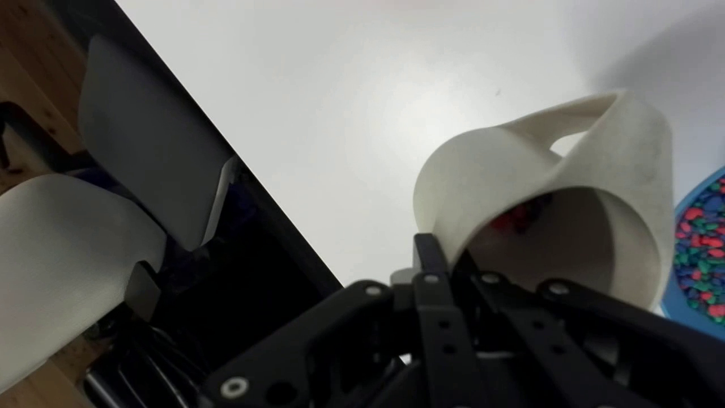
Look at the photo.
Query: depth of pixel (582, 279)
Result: 18.3 cm
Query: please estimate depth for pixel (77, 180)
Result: 133.7 cm
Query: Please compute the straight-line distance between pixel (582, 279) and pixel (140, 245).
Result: 142.7 cm
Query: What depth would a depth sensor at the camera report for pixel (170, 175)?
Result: 121.5 cm
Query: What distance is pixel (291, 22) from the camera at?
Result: 39.9 cm
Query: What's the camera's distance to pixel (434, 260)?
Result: 14.4 cm
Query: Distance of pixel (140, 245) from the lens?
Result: 134.4 cm
